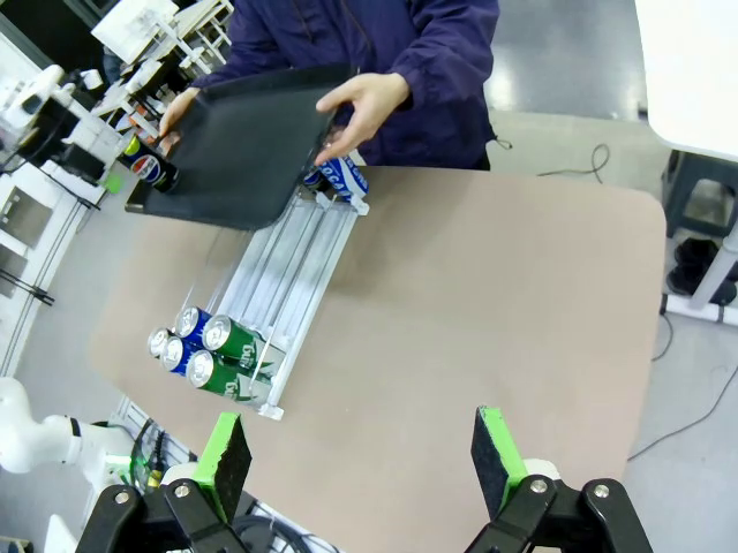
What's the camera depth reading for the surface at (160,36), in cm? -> 256.8
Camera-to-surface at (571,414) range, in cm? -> 43.8
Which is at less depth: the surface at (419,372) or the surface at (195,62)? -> surface at (419,372)
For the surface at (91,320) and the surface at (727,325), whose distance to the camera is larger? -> surface at (91,320)
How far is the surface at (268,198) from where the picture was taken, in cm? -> 50.0
